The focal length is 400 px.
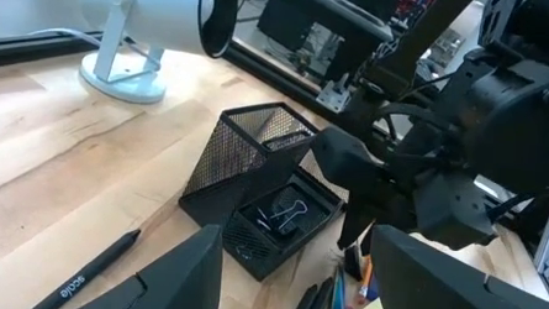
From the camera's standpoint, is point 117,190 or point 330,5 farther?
point 330,5

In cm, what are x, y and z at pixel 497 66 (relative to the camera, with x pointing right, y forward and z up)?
(15.6, 28.6, 6.2)

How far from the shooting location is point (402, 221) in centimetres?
36.1

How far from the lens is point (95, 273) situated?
10.14 inches

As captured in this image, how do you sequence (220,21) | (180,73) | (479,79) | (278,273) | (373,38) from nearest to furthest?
(479,79) < (278,273) < (220,21) < (180,73) < (373,38)

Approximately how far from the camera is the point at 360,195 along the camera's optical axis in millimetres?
348

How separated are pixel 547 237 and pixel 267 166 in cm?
54.2

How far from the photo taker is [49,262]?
0.25 metres

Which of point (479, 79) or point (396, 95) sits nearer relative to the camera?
point (479, 79)

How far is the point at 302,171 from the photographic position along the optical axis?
49.0 cm

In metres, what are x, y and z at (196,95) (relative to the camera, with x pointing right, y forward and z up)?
(-0.110, 0.566, 0.082)

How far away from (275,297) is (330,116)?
46.8cm

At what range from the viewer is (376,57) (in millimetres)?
687

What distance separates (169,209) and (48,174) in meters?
0.10

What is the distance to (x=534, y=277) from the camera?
0.59 m

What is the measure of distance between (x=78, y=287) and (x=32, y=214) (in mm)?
72

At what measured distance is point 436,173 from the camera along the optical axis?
32.2 cm

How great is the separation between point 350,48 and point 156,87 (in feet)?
2.16

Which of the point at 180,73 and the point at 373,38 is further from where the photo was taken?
the point at 373,38

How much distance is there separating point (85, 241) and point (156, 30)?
237mm

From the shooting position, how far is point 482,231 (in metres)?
0.29

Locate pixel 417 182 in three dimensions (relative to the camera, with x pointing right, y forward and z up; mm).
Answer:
(117, 330, -23)

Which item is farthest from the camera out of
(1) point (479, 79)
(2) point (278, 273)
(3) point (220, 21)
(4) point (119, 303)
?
(3) point (220, 21)
